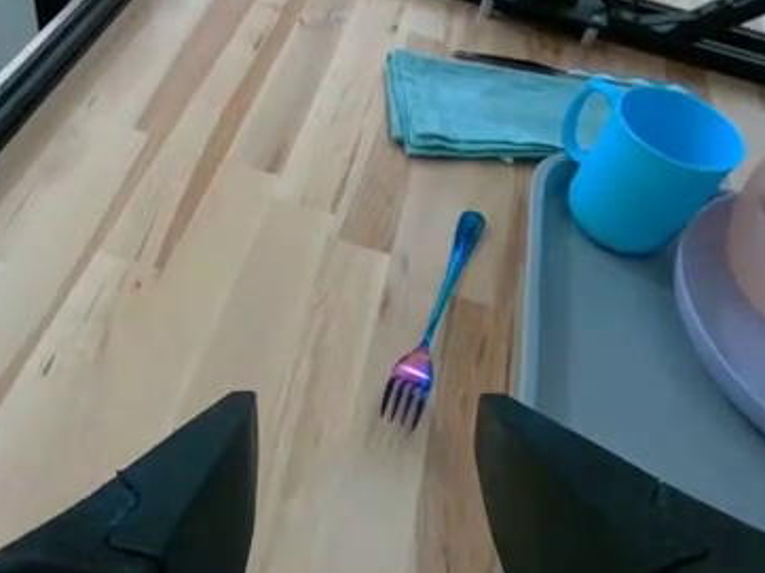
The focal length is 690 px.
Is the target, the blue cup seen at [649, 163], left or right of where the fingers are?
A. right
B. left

A

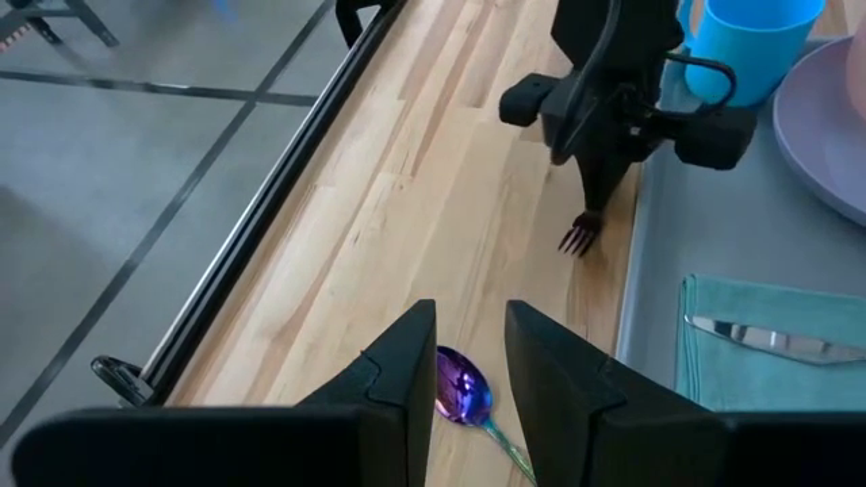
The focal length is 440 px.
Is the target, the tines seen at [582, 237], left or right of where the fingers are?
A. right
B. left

A

